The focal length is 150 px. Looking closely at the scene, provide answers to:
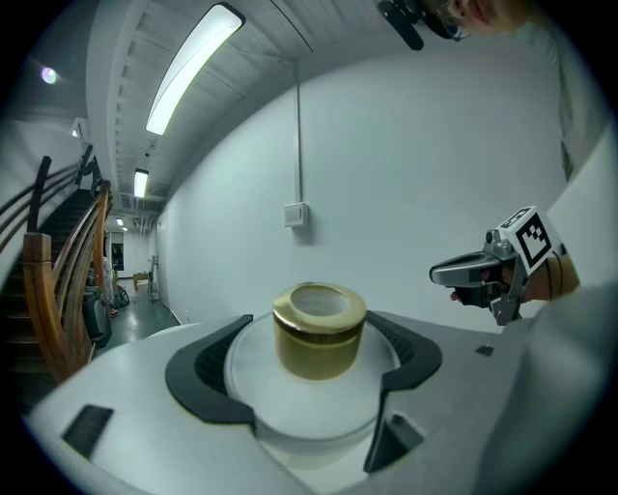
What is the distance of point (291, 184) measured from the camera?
605 millimetres

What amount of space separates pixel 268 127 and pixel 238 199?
18.67 inches

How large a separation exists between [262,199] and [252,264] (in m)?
0.34

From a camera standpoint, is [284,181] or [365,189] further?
[284,181]

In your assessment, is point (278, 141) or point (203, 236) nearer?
point (278, 141)

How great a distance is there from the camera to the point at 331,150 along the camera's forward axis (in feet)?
1.68

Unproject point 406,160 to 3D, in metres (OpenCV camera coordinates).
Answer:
(0.313, -0.277, 0.381)

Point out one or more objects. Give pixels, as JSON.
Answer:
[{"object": "gold cap", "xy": [321, 329]}]

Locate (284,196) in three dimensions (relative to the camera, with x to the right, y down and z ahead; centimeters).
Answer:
(-11.1, -22.1, 62.3)

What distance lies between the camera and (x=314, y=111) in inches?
21.66

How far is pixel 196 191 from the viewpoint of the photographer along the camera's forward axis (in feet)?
3.98

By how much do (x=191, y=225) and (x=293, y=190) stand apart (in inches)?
51.08

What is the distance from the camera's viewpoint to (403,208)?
1.291 feet

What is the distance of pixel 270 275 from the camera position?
658 millimetres

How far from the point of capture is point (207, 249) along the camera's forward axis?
1.02m

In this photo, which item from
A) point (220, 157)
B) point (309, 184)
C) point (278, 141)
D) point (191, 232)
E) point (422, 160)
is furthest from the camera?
point (191, 232)

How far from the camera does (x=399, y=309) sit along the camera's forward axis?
0.39 m

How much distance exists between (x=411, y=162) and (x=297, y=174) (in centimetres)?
43.0
